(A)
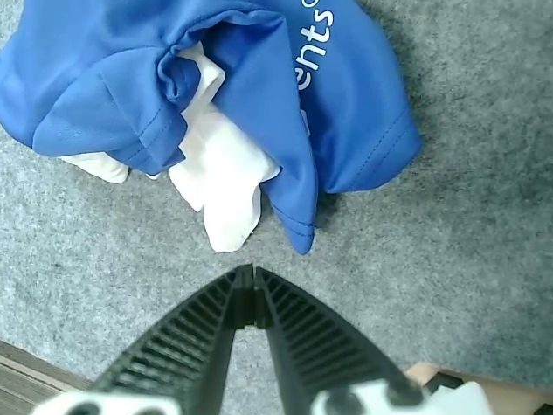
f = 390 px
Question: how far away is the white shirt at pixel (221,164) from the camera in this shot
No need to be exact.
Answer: Approx. 22 cm.

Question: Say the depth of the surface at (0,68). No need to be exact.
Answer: Approx. 24 cm.

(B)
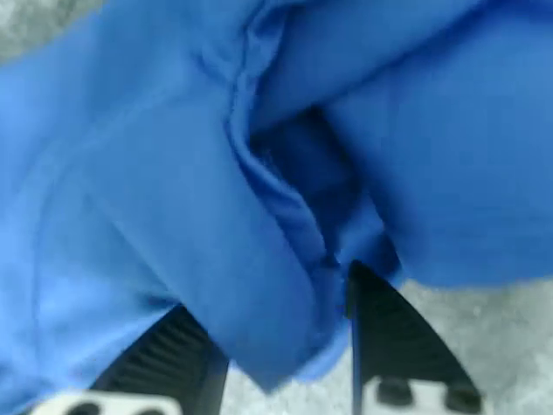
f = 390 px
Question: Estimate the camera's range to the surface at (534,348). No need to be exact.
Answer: Approx. 18 cm.

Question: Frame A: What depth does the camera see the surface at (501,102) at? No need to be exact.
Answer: Approx. 22 cm.

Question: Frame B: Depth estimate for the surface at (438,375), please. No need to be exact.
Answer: Approx. 8 cm.

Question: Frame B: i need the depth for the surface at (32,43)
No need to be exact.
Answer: Approx. 11 cm.

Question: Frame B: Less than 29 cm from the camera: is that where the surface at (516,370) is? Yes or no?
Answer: Yes.

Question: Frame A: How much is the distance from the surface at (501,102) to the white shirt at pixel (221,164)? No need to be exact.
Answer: Approx. 16 cm.

